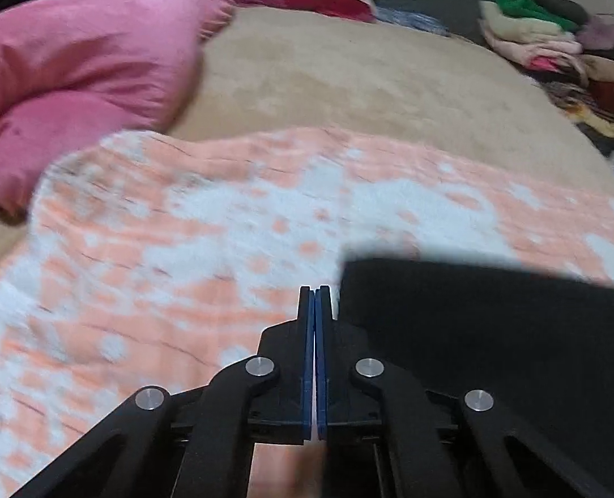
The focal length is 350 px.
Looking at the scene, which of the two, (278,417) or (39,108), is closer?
(278,417)

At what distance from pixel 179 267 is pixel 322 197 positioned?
15.2 centimetres

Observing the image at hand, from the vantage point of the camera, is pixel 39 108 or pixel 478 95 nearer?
pixel 39 108

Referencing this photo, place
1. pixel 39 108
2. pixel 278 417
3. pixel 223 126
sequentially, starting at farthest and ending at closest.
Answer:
1. pixel 223 126
2. pixel 39 108
3. pixel 278 417

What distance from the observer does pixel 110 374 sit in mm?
179

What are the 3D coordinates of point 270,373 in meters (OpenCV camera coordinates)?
(-0.009, 0.029, 0.078)

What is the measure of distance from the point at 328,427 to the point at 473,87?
92.1cm

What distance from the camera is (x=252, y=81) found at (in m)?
0.555

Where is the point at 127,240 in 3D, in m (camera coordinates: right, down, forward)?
(-0.151, -0.004, 0.268)

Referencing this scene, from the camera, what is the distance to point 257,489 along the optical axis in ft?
0.512

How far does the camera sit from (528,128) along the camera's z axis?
2.079 feet

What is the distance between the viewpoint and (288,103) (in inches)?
19.85

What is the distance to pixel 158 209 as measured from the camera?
300mm

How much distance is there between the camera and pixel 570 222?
394mm

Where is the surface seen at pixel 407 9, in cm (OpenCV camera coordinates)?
(49.7, -116.5, 136.7)

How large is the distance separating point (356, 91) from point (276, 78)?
5.85 inches

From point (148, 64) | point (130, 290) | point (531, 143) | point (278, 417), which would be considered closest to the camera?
point (278, 417)

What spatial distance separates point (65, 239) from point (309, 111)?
15.09 inches

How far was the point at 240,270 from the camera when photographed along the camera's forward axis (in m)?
0.264

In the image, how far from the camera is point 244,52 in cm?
68.3

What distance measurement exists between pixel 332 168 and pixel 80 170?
0.840 ft

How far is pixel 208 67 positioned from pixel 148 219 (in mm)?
443

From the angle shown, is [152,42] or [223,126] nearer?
[152,42]
